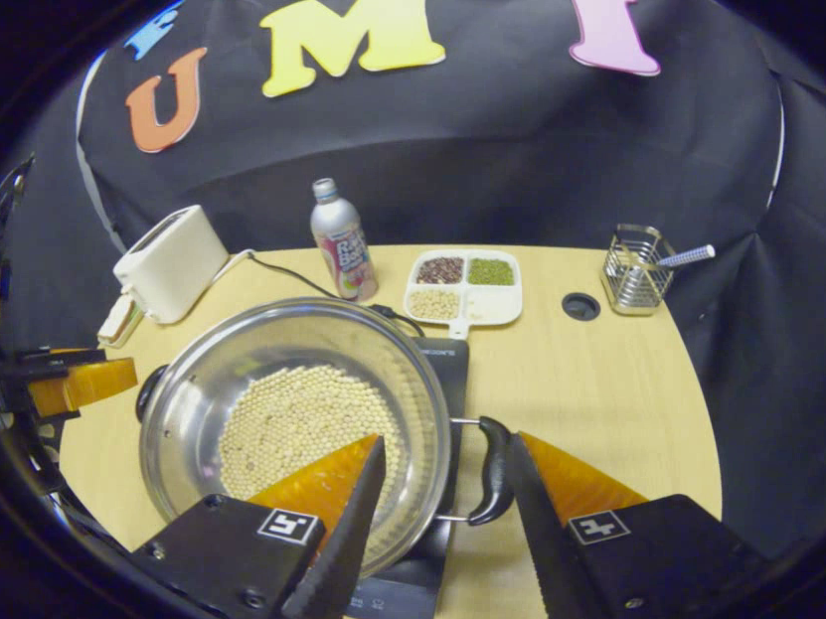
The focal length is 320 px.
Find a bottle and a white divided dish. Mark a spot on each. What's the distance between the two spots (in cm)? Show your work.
Bottle: pixel (334, 217), depth ≈ 36.5 cm
White divided dish: pixel (488, 301), depth ≈ 42.0 cm
Difference in the image plane ≈ 22.7 cm
Depth difference = 42.0 − 36.5 = 5.5 cm
Total distance = √(difference in the image plane² + depth difference²) = √(22.7² + 5.5²) = 23.4 cm
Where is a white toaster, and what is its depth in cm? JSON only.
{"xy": [184, 268], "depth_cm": 45.7}
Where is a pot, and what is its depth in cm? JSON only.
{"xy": [307, 331], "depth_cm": 26.7}
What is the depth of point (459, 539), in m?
0.212
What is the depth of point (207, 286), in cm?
53.1
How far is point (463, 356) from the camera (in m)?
0.314
